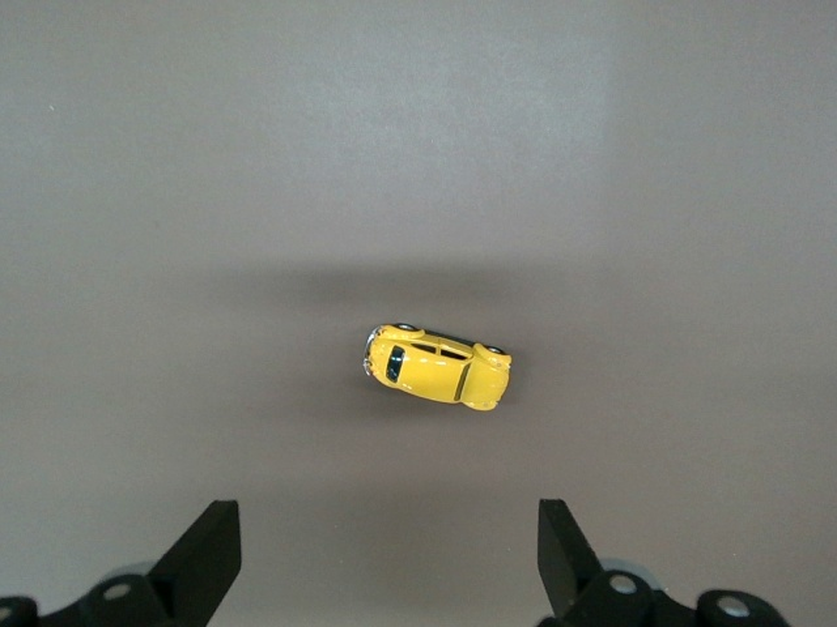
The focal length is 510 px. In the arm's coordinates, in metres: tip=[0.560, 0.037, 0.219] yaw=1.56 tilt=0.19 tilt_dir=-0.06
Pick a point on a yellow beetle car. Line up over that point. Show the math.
Yellow beetle car: pixel (428, 365)
Spot straight below the gripper: (411, 318)
Error right in the image ≈ 0.012 m
Error up in the image ≈ -0.024 m
Image right, in the arm's axes = (cos(yaw), sin(yaw)) = (cos(1.56), sin(1.56)) = (0.011, 1.000)
Image up, in the arm's axes = (-sin(yaw), cos(yaw)) = (-1.000, 0.011)
Move = error right × image right + error up × image up = 0.012 × (0.011, 1.000) + (-0.024) × (-1.000, 0.011) = (0.024, 0.012) m
New position = tip + move = (0.560, 0.037) + (0.024, 0.012) = (0.584, 0.049) m
Distance to move = √(0.024² + 0.012²) = 0.027 m
Lined up to begin with (within 0.02 m)? 0.027 ≥ 0.02, so no
